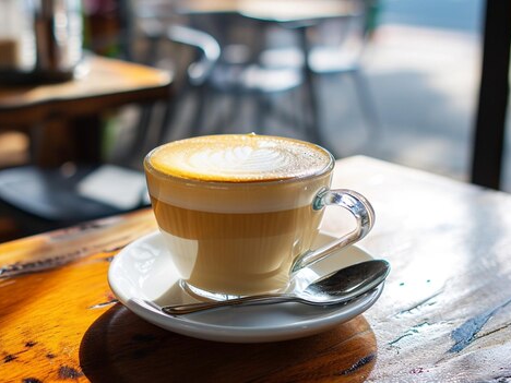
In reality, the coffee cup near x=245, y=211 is 8.9 centimeters wide.
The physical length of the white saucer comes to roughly 13.9 centimeters.
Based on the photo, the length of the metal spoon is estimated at 12.5 centimeters.
